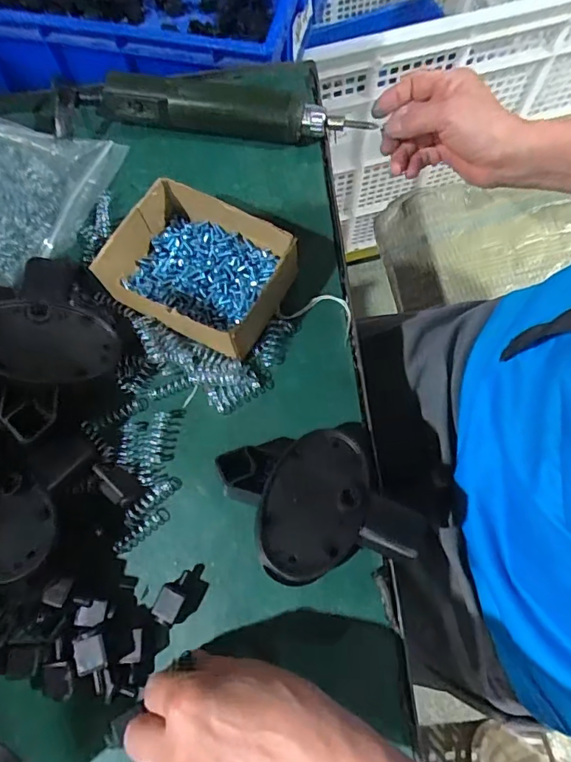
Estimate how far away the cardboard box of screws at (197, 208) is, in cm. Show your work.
Opposite edges: (117, 227), (279, 309)
Actual span ~ 14.4 cm
Span in the image = sqrt((279 - 117)**2 + (309 - 227)**2) = 182 px
Focal length ~ 510 px
Depth = focal length * actual span / span in the image = 510 * 14.4 / 182 = 40.4 cm
